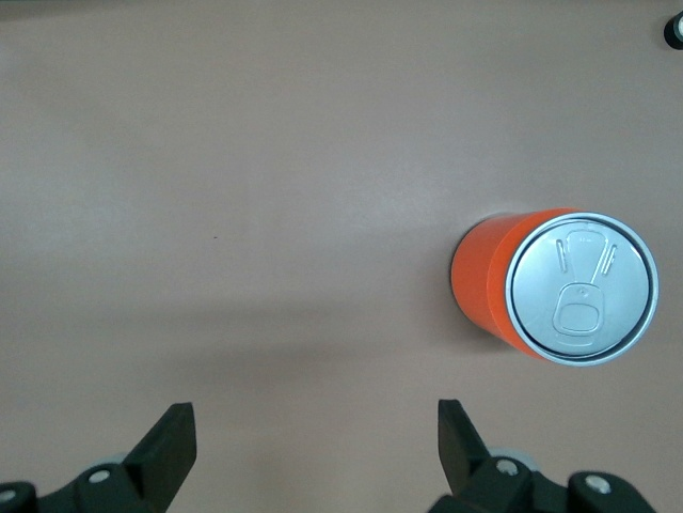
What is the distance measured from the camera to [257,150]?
0.638 m

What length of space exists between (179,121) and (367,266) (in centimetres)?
36.9

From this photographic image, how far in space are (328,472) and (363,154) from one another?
510 millimetres

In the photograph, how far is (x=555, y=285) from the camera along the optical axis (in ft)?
1.438

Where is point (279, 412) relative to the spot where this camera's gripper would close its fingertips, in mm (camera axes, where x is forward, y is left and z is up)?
(495, 93, -186)

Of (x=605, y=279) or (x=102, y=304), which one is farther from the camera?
(x=102, y=304)

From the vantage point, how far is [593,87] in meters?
0.626

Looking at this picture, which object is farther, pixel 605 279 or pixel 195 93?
pixel 195 93

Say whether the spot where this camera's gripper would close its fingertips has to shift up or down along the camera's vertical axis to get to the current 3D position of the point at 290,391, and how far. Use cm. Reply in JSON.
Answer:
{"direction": "down", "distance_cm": 15.3}

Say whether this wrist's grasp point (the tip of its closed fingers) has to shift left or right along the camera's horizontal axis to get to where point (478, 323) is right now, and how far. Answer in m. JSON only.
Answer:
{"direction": "right", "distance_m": 0.199}

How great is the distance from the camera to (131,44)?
0.633 metres

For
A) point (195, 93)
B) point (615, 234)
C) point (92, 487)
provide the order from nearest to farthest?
point (92, 487) < point (615, 234) < point (195, 93)

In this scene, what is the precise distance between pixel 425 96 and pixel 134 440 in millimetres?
714

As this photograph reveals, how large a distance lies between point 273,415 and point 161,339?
0.708ft

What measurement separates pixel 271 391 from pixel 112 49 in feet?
1.930

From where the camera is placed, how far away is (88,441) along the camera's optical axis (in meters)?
0.665

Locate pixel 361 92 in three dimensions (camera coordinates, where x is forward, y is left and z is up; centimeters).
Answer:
(63.2, -2.6, 25.4)

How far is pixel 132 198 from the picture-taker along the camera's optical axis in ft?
2.114

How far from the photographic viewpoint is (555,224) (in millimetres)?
438

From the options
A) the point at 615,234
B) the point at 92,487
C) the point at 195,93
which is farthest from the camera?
the point at 195,93

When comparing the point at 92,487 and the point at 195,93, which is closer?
the point at 92,487

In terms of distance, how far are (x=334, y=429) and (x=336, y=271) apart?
0.827 feet

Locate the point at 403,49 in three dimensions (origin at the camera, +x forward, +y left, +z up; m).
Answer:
(0.627, -0.091, 0.318)

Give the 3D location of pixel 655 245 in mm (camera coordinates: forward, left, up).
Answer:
(636, -485, 20)

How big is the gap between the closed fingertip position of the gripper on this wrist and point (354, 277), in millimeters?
484

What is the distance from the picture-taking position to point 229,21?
0.629 m

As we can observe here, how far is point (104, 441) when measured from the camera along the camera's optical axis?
0.665 metres
